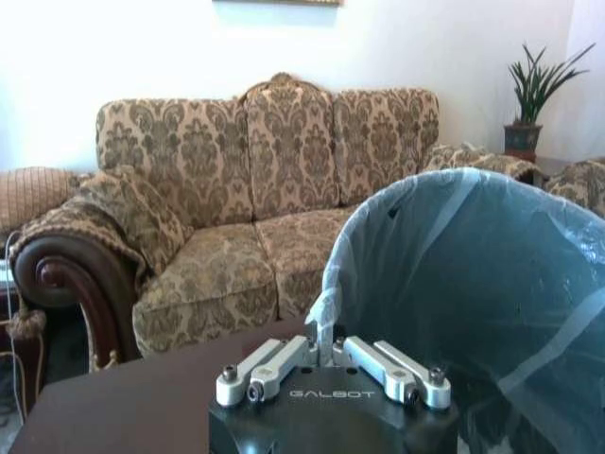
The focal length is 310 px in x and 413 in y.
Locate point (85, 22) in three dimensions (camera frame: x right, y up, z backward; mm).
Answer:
(-1184, 837, -1660)

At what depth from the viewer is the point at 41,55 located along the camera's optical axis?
163.2 cm

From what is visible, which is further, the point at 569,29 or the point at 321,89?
the point at 569,29

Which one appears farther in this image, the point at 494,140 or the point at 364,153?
the point at 494,140

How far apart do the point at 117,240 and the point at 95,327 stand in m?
0.24

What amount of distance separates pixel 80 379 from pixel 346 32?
2.05 m

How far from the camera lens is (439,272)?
290 millimetres

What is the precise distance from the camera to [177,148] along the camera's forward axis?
1619mm

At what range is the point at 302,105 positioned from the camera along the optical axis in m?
1.83

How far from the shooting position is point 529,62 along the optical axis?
2517 mm

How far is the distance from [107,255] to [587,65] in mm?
3694

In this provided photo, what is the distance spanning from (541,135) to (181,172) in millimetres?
3128

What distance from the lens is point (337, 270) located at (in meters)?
0.23

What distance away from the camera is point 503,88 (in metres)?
2.61

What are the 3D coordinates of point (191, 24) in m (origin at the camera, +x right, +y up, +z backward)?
(-0.669, 0.907, -1.815)

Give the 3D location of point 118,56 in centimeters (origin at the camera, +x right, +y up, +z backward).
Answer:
(-105.2, 73.2, -173.6)

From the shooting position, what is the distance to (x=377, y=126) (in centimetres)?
193.7

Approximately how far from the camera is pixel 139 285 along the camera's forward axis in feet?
3.88

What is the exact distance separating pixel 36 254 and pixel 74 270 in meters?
0.11

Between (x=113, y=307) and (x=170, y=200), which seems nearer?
(x=113, y=307)

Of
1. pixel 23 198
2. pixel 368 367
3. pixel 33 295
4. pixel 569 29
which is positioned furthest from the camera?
pixel 569 29

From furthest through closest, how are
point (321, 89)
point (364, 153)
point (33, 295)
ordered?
point (321, 89), point (364, 153), point (33, 295)

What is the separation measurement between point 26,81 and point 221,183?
1092 mm
